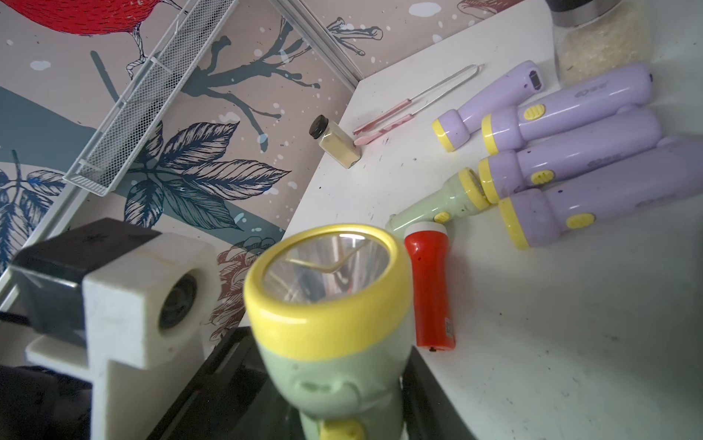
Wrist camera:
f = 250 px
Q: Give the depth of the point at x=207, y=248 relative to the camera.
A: approx. 3.7 inches
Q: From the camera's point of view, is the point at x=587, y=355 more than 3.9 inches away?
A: yes
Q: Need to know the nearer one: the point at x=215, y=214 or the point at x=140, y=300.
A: the point at x=140, y=300
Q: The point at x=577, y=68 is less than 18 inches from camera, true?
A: yes
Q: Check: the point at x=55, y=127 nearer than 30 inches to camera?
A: yes
